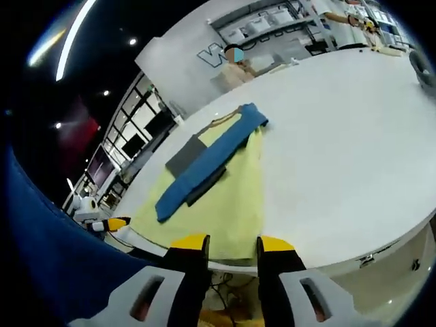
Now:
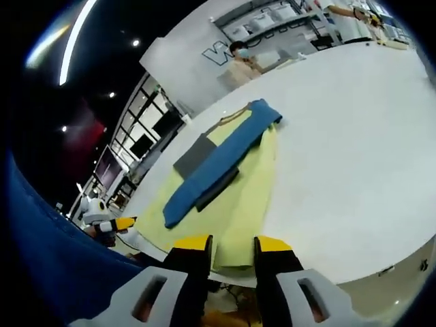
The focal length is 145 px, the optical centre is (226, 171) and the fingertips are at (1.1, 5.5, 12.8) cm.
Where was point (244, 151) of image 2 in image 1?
[232, 152]
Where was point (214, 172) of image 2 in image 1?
[203, 171]
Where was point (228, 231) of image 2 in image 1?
[218, 227]
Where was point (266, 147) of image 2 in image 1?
[252, 148]
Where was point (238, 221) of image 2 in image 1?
[228, 217]
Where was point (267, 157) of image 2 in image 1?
[253, 158]
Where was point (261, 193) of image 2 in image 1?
[246, 191]
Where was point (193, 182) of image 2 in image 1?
[184, 180]
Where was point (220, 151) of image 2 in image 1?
[210, 152]
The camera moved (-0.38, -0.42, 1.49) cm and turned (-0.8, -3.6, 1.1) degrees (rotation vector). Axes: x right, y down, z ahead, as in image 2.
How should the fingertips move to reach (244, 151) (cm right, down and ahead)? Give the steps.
In image 1: (232, 152)
Lens distortion: small
Corrected for the turn = (232, 152) rotated by (0.8, 3.6, -1.1) degrees = (241, 150)
Shift in x = 241 - 244 = -3 px, too small to triangulate
Estimated depth: about 24.5 cm
Right of the camera = (x - centre x) * depth / focal length = (244 - 226) * 24.5 / 145 = 3.0 cm
Down from the camera = (y - centre y) * depth / focal length = (151 - 171) * 24.5 / 145 = -3.4 cm
From the fingertips = (right, down, depth) - fingertips = (3.0, -3.4, 24.5) - (1.1, 5.5, 12.8) = (1.9, -8.9, 11.7) cm
Would closing now pinch that exact spot? no
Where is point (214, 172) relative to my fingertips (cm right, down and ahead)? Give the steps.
In image 1: (203, 171)
Lens distortion: small
Corrected for the turn = (203, 171) rotated by (0.8, 3.6, -1.1) degrees = (212, 169)
Shift in y = 169 - 172 = -3 px, too small to triangulate
Estimated depth: about 25.6 cm
Right of the camera = (x - centre x) * depth / focal length = (214 - 226) * 25.6 / 145 = -2.1 cm
Down from the camera = (y - centre y) * depth / focal length = (172 - 171) * 25.6 / 145 = 0.2 cm
From the fingertips = (right, down, depth) - fingertips = (-2.1, 0.2, 25.6) - (1.1, 5.5, 12.8) = (-3.2, -5.3, 12.8) cm
Would closing now pinch that exact spot? no
